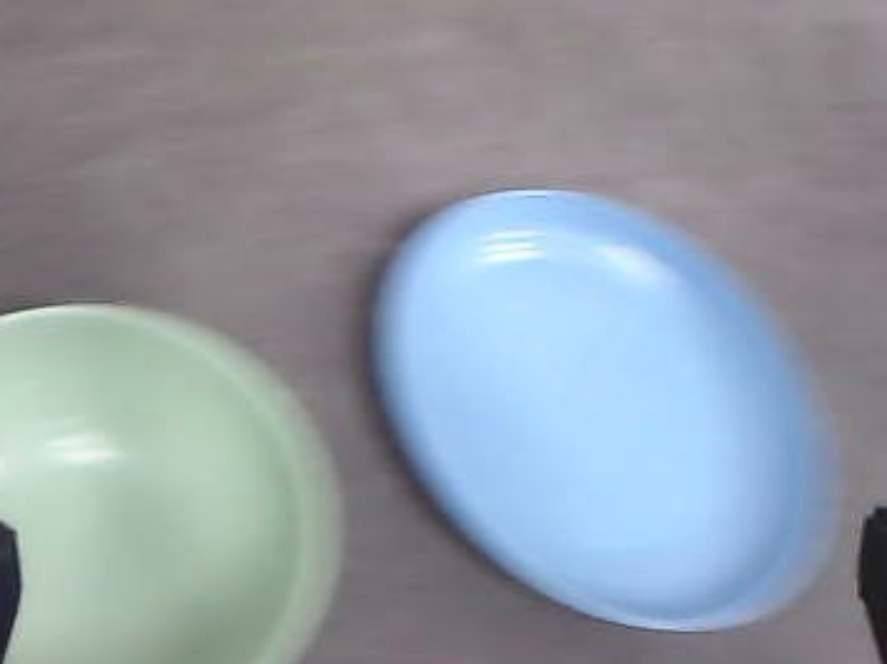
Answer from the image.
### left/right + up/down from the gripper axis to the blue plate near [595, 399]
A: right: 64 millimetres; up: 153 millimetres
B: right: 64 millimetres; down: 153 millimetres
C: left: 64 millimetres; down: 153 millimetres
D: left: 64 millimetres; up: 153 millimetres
B: right: 64 millimetres; down: 153 millimetres

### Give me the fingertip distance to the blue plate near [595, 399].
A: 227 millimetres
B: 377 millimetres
B: 377 millimetres

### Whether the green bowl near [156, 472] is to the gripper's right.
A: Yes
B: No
B: No

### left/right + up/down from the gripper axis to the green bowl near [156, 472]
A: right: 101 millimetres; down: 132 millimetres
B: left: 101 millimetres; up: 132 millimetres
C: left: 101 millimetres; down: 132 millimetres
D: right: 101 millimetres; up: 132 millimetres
C: left: 101 millimetres; down: 132 millimetres

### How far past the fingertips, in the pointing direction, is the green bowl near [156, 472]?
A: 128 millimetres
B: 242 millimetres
B: 242 millimetres

